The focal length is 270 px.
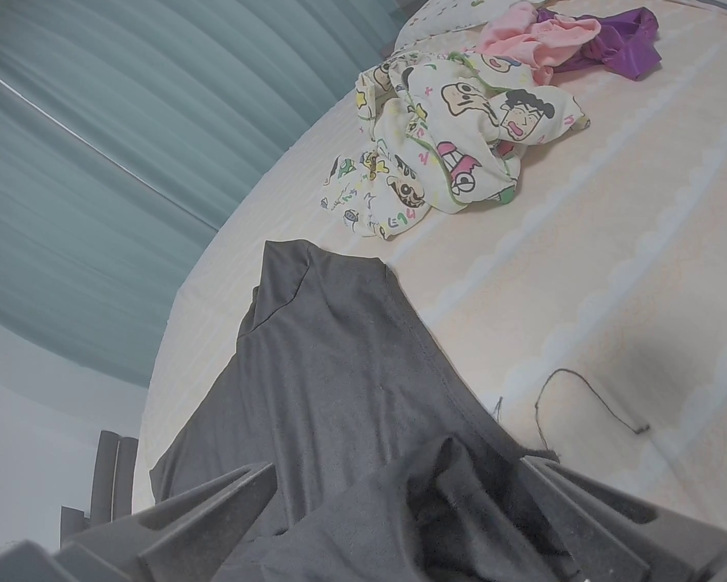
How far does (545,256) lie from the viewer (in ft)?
0.502

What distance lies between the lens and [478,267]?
0.183 metres

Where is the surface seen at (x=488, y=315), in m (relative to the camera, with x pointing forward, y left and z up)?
(0.160, -0.080, -0.014)

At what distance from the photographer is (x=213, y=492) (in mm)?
58

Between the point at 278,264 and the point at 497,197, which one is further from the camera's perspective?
the point at 278,264

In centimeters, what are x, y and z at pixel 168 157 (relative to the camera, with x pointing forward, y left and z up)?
(118.4, 102.3, 72.6)

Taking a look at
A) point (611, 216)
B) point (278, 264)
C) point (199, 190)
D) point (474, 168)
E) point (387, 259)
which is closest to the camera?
point (611, 216)

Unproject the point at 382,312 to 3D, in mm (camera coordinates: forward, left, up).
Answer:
(206, -14, -17)

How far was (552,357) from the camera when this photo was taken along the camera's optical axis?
120 mm

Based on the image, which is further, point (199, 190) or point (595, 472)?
point (199, 190)

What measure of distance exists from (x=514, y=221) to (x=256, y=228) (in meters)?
0.610

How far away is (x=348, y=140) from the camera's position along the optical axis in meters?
0.549

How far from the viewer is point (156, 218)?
1.321 m

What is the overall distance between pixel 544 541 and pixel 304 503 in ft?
0.545

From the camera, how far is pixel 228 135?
124.0 centimetres

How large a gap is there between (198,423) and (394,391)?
34.8 centimetres

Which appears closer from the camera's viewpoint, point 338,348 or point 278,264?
point 338,348

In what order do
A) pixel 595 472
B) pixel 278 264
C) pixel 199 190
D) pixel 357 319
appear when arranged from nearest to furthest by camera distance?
pixel 595 472, pixel 357 319, pixel 278 264, pixel 199 190

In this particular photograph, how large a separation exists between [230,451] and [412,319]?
0.256 metres

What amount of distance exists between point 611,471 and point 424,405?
0.356 feet

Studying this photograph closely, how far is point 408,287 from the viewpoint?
0.707 ft

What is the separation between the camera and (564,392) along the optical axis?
10.7 centimetres

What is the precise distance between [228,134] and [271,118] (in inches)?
9.19
